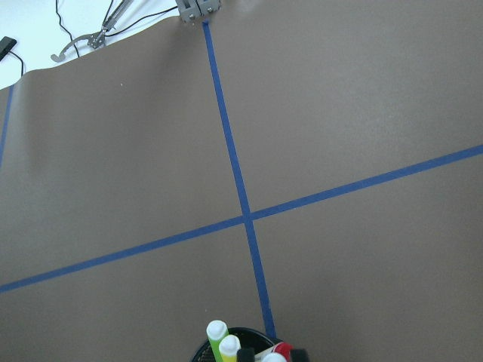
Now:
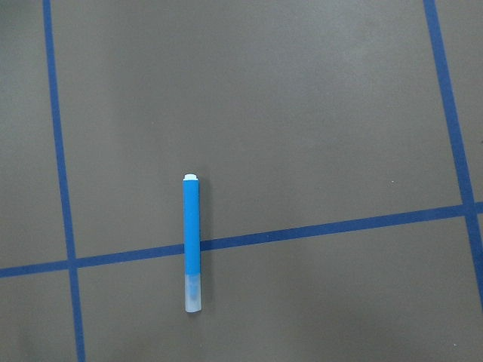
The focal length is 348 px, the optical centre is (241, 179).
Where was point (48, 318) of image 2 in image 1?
[227, 270]
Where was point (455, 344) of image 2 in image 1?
out of view
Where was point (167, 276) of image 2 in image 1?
[340, 212]
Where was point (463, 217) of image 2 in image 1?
out of view
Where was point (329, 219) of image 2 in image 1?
out of view
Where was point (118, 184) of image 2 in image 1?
[283, 150]
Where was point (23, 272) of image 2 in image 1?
[200, 233]
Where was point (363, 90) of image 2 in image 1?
out of view
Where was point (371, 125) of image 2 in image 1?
out of view
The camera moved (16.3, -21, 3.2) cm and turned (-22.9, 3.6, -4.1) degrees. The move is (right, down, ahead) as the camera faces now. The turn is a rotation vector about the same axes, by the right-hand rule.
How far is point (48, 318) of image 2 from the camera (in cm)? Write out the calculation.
Same point in image 1: (227, 270)
Lens distortion: small
Corrected for the turn = (227, 270) rotated by (22.9, -3.6, 4.1) degrees = (204, 127)
Shift in y = 127 - 318 = -191 px
Pixels from centre = 127 - 179 = -52 px
Depth = (focal length × move down - pixels from centre × move ahead) / shift = (348 × (-21) - (-52) × 3.2) / (-191) = (-7308 - (-166.4)) / (-191) = -7141.6 / (-191) = 37.4 cm
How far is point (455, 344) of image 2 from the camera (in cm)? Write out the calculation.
Same point in image 1: out of view, so can't triangulate
Estimated depth ≈ 30.0 cm
